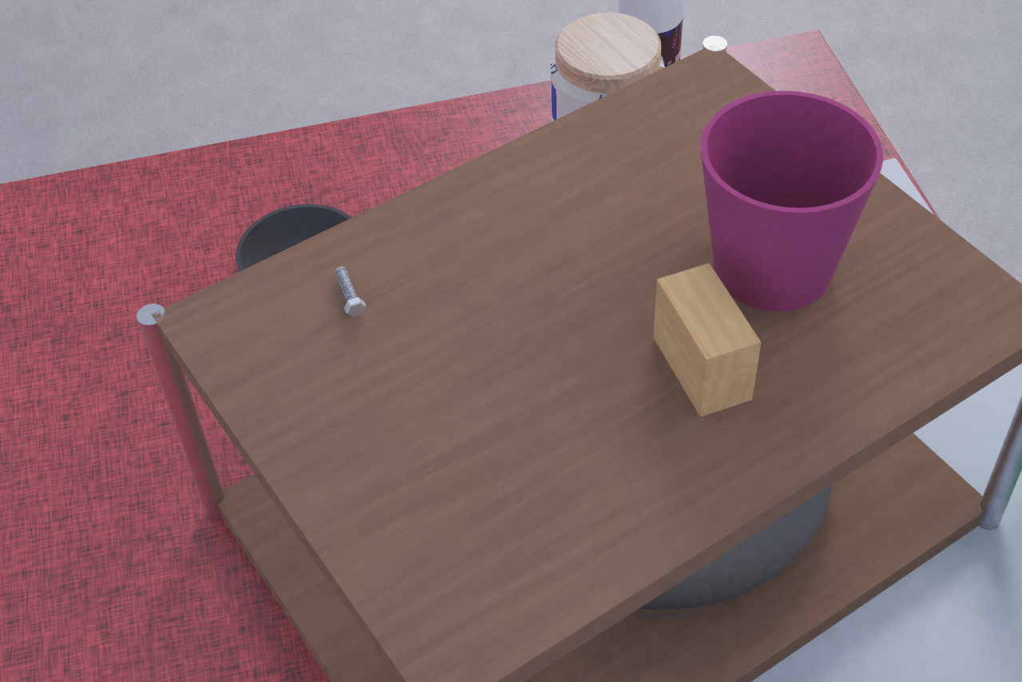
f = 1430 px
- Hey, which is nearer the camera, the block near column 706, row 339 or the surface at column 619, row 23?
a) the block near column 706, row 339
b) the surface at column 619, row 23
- a
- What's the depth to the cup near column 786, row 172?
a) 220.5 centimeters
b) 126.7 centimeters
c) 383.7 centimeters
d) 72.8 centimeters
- d
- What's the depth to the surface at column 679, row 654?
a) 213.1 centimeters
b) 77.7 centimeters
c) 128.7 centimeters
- b
